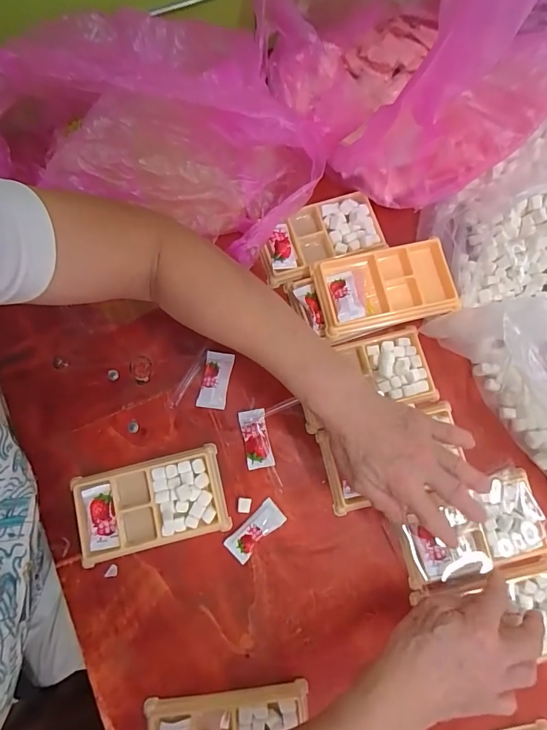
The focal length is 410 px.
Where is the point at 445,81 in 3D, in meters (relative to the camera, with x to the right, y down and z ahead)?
(0.139, -0.228, 0.333)

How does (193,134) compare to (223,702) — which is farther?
(193,134)

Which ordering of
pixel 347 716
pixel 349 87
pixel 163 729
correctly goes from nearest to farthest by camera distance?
pixel 347 716 → pixel 163 729 → pixel 349 87

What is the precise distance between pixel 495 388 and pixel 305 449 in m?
0.20

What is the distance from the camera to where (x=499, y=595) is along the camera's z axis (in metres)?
0.33

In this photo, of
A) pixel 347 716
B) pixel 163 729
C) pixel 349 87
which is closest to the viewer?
pixel 347 716

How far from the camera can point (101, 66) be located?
361 millimetres

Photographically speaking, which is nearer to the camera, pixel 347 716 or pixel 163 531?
pixel 347 716

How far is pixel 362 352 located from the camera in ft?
1.39

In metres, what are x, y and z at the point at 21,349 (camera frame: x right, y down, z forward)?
(-0.256, -0.015, 0.422)

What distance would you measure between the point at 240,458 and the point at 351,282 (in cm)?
20.9

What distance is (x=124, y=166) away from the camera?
39.5cm

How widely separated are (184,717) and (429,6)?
74.1 centimetres

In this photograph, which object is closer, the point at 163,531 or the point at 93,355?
the point at 163,531

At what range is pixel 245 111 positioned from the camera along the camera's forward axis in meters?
0.37

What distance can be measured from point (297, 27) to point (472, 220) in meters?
0.27

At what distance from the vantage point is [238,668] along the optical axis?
36.2cm

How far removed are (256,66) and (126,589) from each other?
513 millimetres

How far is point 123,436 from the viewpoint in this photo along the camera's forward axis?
406 mm

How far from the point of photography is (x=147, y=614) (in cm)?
36.9

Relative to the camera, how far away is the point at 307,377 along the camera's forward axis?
33.0 cm

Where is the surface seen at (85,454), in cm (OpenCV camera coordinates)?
(-18.2, 8.8, 40.0)

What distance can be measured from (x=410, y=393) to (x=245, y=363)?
170 mm
